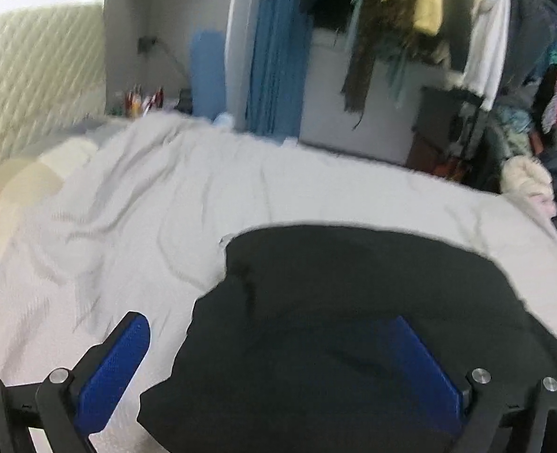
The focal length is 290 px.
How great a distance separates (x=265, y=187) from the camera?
0.692m

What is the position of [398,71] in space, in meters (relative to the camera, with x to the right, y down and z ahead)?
(0.731, -0.932, 1.462)

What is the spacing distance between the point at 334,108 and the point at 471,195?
1558mm

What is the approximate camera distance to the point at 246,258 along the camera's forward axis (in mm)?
337

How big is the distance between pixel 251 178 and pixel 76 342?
0.547m

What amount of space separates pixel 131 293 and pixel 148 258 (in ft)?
0.263

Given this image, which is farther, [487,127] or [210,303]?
[487,127]

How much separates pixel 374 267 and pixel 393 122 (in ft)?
7.384

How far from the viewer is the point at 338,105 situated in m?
2.146

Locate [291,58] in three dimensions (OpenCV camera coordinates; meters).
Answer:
(0.102, -1.222, 1.857)

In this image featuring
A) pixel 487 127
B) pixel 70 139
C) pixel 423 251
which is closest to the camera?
pixel 423 251

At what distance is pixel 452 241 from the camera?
63.0 cm

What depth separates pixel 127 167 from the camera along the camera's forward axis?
2.010 ft

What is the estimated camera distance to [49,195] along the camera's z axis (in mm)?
448

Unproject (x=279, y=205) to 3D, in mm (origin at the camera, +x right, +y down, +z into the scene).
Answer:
(2, -47, 642)

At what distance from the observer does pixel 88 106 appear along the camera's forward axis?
2.874 feet

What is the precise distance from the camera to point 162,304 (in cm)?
38.8

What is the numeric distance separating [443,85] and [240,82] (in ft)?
5.312

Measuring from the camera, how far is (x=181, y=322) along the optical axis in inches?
14.54

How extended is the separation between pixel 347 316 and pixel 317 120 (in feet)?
7.286

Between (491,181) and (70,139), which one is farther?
(491,181)

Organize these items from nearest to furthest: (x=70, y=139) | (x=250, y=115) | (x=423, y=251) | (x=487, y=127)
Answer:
(x=423, y=251)
(x=70, y=139)
(x=487, y=127)
(x=250, y=115)
